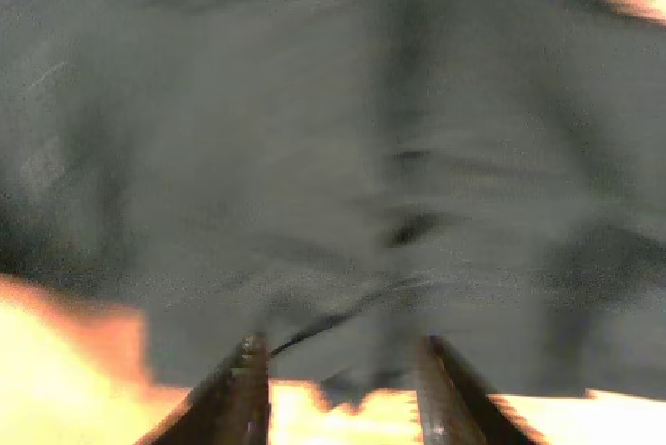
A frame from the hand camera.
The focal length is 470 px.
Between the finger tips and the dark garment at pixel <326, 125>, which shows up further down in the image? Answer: In the image, the finger tips appear further down.
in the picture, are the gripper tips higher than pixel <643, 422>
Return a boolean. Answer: True.
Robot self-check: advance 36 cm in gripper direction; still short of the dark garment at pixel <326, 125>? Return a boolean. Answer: false
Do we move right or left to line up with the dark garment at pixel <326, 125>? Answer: That's left.
